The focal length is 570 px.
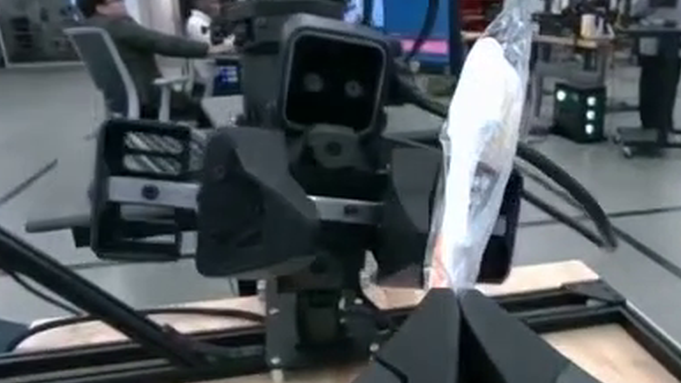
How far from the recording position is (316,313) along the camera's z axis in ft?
2.06

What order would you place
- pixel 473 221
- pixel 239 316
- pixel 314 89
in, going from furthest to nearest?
pixel 239 316 → pixel 314 89 → pixel 473 221

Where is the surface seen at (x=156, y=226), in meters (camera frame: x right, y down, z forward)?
(-0.078, 0.015, 0.253)

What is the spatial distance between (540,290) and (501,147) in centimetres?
67.1

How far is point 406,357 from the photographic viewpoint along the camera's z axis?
74mm

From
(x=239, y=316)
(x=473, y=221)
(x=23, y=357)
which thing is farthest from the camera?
(x=239, y=316)

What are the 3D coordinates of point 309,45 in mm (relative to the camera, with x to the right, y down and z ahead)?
(-13, -64, 258)

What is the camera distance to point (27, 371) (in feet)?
2.12

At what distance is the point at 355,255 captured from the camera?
0.856 ft

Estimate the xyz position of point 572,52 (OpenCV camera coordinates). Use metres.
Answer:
(2.179, -1.307, 5.210)

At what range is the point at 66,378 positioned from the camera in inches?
24.50

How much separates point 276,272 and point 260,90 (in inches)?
5.45

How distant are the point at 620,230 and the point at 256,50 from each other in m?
3.23

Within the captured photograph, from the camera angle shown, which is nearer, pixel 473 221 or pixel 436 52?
pixel 473 221

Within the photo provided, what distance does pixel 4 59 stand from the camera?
536.8cm

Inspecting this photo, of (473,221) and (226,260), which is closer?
(473,221)

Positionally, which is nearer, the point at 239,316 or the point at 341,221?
the point at 341,221

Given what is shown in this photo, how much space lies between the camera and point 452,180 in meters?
0.12

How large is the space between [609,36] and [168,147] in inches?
208.06

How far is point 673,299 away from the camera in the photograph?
2392mm

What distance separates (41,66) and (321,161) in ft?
19.67

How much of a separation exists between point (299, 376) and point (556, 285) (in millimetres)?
369

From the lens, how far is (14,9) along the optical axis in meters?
5.25
